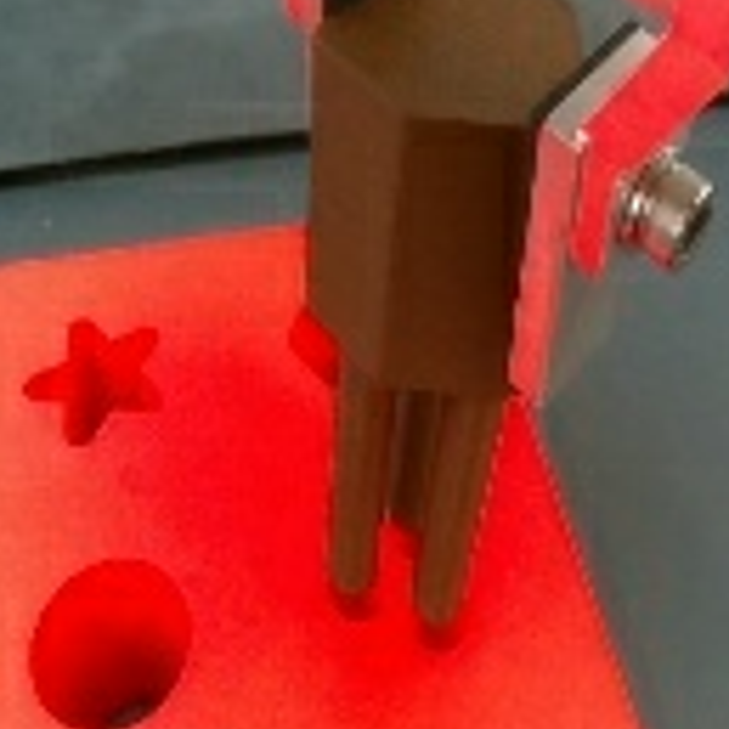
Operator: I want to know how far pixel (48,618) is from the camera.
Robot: The camera is 20.5 cm from pixel (48,618).
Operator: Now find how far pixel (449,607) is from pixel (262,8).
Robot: Around 25.7 cm, point to point.
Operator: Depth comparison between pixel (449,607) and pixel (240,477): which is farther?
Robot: Pixel (240,477) is farther.
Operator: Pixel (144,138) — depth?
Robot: Approximately 37.7 cm.
